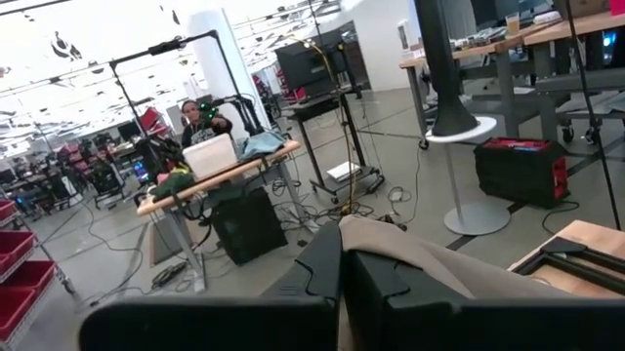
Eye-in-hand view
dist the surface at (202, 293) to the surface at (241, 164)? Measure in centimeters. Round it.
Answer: 103cm.
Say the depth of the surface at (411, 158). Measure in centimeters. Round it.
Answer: 341cm.
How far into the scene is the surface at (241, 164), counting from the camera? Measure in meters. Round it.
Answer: 2.34m.
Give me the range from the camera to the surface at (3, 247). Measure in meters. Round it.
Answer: 2.62m.
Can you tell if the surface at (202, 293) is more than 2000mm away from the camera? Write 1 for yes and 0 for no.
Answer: 1
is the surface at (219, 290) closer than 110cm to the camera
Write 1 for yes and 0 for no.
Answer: 0
